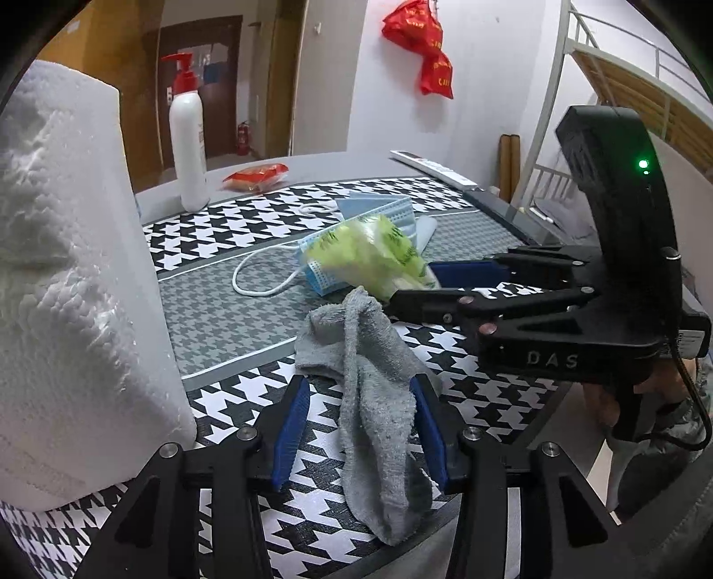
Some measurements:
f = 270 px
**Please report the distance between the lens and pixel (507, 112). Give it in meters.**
Pixel (507, 112) sits about 1.460 m away.

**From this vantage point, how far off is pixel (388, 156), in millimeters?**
It's about 507 mm away.

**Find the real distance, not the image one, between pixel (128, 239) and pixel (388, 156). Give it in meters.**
I'd say 0.527 m.

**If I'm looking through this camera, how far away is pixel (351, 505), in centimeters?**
The camera is 9.9 cm from pixel (351, 505).

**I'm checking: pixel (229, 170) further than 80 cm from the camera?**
no

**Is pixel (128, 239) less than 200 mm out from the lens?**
yes

